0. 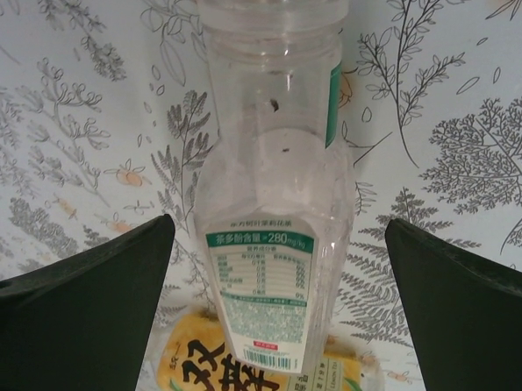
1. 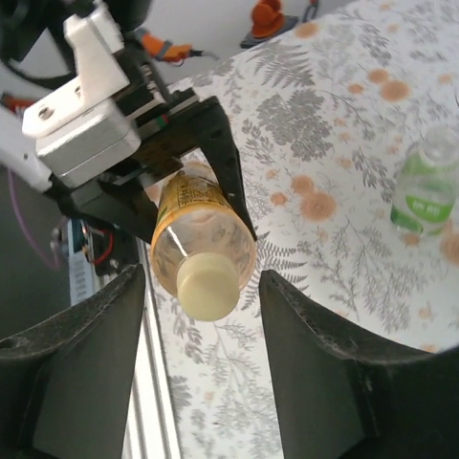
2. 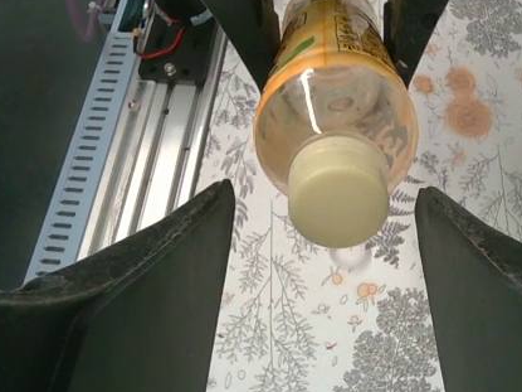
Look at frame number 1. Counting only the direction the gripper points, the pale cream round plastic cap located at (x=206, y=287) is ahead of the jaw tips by 0.9cm.
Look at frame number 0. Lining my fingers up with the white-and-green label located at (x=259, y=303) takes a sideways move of 0.8cm left.
